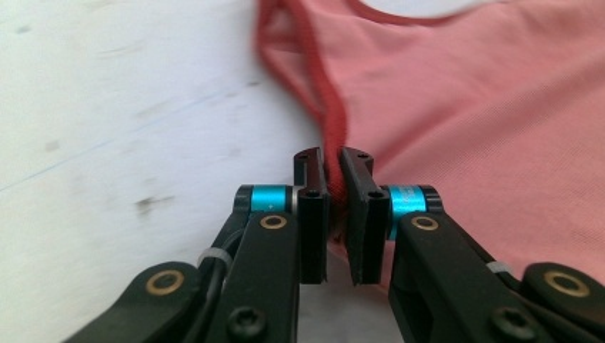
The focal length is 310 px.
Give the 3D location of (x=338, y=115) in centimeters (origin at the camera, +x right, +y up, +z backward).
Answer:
(1.5, 2.2, -12.5)

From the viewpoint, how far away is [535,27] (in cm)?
16.5

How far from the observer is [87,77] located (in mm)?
159

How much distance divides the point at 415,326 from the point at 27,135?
0.17 metres

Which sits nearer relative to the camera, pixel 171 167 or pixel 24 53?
pixel 171 167

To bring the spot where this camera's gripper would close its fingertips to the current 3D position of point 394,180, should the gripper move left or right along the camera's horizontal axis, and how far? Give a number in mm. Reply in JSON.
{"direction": "right", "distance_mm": 23}

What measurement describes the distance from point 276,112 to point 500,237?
101 millimetres

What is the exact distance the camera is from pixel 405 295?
0.07 meters

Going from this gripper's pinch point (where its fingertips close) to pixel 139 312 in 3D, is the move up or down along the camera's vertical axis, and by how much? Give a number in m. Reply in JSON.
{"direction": "down", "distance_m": 0.017}

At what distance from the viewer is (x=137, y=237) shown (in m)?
0.11

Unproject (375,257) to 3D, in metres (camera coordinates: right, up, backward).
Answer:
(0.020, -0.023, -0.082)

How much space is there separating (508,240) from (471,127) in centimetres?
4.6

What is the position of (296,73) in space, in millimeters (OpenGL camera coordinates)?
(-2, 47, -151)

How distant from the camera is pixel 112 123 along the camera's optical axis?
14.3 centimetres

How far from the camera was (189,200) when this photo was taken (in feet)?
0.40

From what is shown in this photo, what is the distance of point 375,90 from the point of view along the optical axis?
0.14 metres

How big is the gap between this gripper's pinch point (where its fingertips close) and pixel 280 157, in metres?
0.03

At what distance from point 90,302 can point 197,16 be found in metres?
0.16

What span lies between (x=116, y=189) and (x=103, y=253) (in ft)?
0.09

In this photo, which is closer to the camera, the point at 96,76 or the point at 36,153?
the point at 36,153

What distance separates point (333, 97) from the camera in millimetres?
133

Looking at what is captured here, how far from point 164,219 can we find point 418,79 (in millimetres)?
126

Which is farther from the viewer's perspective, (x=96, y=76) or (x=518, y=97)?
(x=96, y=76)

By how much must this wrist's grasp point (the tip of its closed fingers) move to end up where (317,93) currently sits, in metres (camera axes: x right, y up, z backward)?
(-0.003, 0.041, -0.026)

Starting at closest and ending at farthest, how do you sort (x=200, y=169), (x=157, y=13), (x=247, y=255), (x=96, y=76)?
1. (x=247, y=255)
2. (x=200, y=169)
3. (x=96, y=76)
4. (x=157, y=13)

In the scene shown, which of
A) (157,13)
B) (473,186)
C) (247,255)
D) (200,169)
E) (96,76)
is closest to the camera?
(247,255)

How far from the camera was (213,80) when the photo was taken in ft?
0.51
